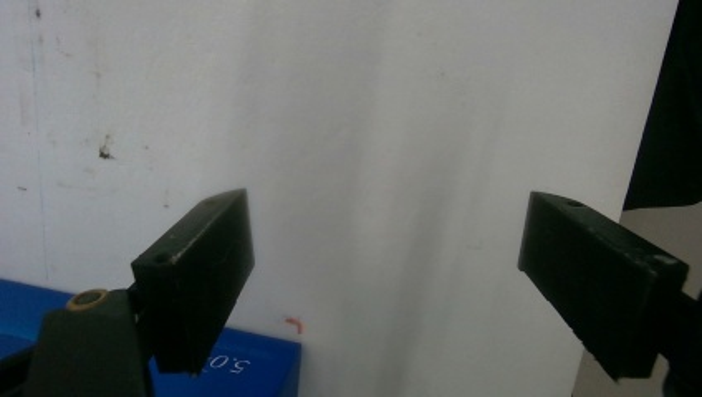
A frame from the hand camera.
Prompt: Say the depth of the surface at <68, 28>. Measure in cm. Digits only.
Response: 18.0

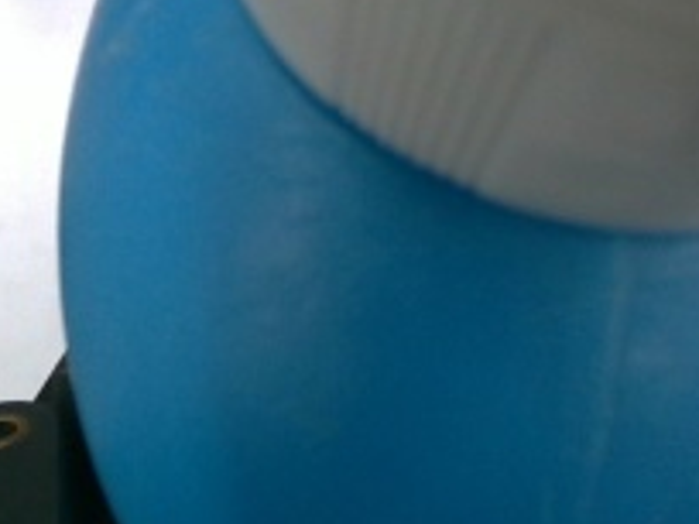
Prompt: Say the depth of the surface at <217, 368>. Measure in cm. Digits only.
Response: 6.0

